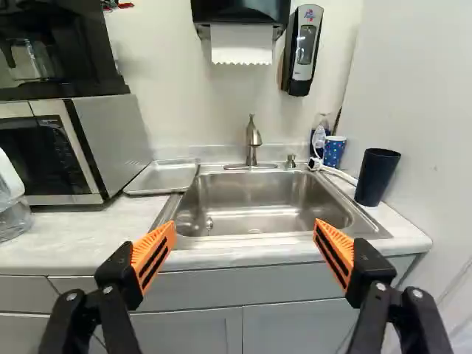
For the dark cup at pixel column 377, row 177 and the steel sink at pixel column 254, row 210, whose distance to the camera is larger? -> It would be the steel sink.
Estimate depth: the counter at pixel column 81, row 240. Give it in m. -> That's 0.442 m.
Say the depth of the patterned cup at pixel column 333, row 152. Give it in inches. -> The camera is 30.4 in from the patterned cup at pixel column 333, row 152.
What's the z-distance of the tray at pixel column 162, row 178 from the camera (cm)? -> It's 72.6 cm away.
